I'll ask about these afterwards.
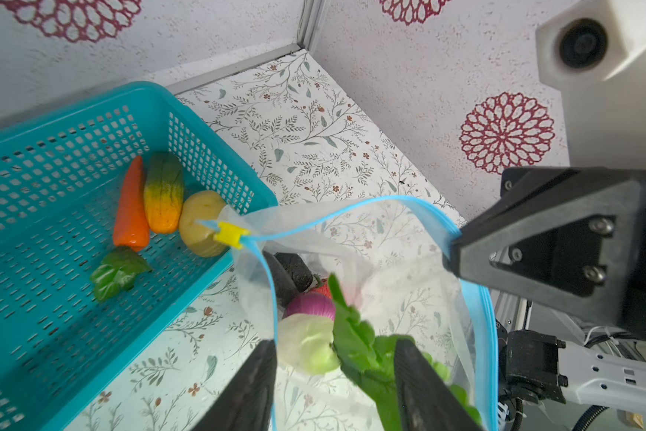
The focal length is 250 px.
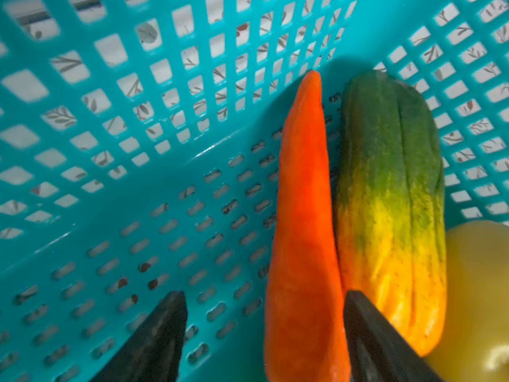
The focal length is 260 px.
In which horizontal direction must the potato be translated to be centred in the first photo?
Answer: Right
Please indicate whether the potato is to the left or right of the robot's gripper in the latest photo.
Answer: Right
